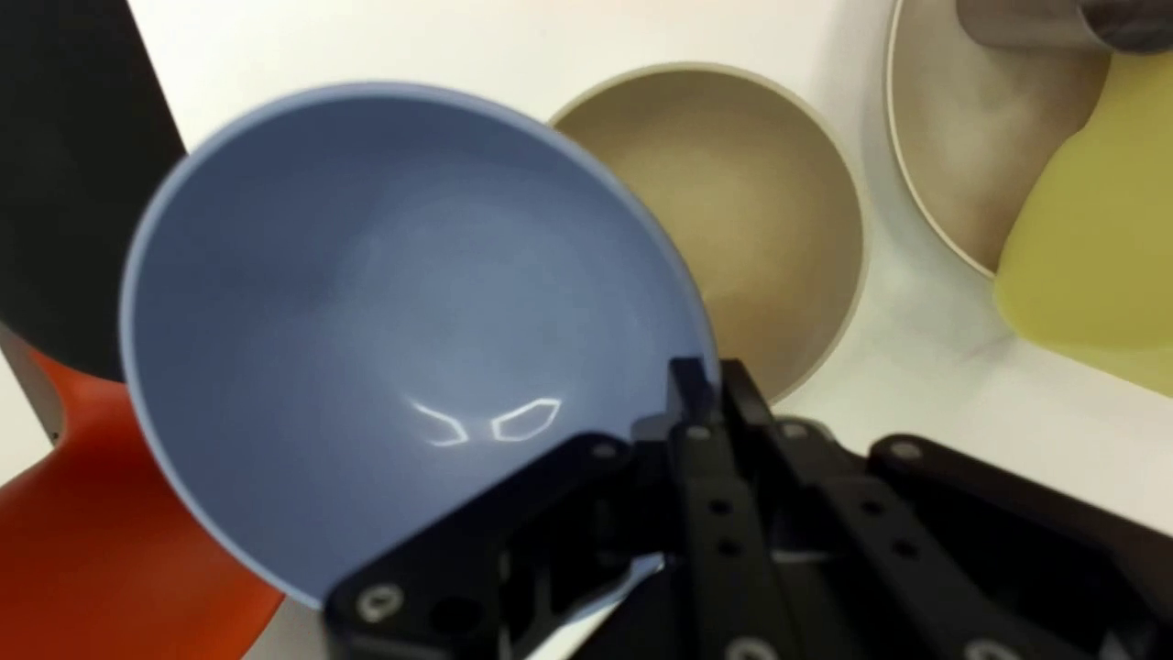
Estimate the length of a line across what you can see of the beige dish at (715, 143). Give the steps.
Real size: about 13.3 cm
Opposite edges: (648, 68), (840, 333)
Apparent size = sqrt((840 - 648)^2 + (333 - 68)^2) = 327 px
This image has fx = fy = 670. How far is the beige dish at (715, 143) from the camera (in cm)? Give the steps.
Depth = focal length * real size / apparent size = 670 * 13.3 / 327 = 27.3 cm
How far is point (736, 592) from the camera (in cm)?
7.8
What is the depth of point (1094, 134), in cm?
26.4
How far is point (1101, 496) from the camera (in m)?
0.39
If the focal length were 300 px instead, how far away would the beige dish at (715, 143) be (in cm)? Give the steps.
Depth = focal length * real size / apparent size = 300 * 13.3 / 327 = 12.2 cm
